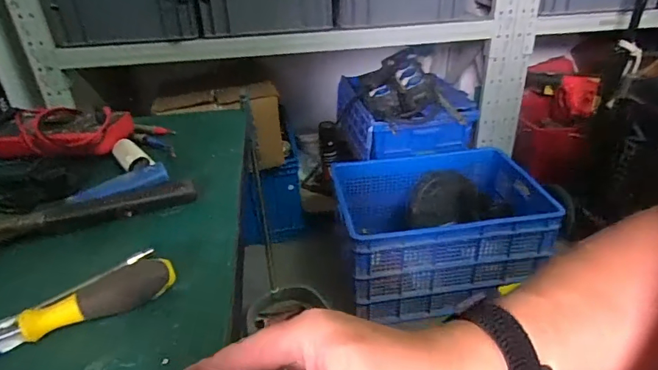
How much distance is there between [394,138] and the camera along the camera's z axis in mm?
1585

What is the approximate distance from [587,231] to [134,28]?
1625 mm

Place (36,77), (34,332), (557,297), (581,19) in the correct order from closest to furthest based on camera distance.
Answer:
(557,297), (34,332), (36,77), (581,19)

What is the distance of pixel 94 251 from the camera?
0.434 metres

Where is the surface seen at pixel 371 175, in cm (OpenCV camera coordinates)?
(14.7, -3.3, 153.3)

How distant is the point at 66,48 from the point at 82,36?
63 mm

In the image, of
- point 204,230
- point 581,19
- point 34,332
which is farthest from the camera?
point 581,19

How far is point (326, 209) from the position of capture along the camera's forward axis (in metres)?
1.750

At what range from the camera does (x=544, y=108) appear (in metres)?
1.767

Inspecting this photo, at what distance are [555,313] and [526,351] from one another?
33 millimetres

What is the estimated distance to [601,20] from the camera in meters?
1.533

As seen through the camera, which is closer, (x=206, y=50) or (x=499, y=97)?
(x=206, y=50)

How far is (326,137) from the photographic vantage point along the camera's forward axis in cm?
179.1

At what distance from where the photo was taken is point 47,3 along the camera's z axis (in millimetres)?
1266

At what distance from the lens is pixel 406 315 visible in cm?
132.5

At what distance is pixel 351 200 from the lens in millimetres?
1494

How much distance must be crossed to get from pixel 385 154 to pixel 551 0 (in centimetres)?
73.5

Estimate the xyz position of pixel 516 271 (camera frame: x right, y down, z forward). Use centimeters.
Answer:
(54.9, 25.5, 129.1)

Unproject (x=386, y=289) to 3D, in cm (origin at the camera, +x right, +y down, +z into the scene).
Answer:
(16.7, 30.4, 128.1)

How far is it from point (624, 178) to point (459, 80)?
852 millimetres

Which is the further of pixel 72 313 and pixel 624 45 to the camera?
pixel 624 45

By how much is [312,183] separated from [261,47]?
26.70 inches

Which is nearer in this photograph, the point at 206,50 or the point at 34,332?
the point at 34,332
